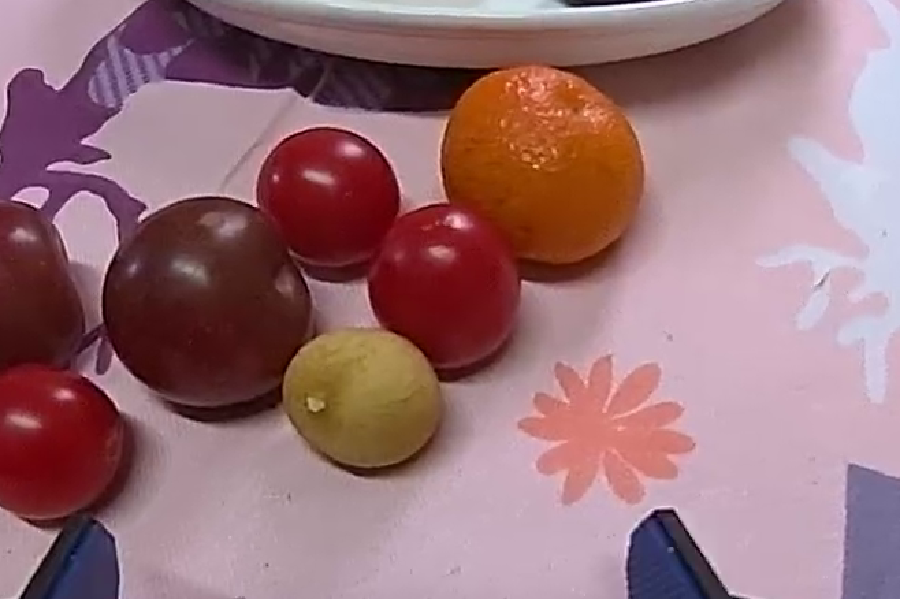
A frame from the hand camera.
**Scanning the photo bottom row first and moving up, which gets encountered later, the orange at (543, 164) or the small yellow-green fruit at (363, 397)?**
the orange

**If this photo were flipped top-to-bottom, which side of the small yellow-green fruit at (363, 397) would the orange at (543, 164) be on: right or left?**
right

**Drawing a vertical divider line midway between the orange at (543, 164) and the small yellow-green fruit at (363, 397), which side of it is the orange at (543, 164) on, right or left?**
right

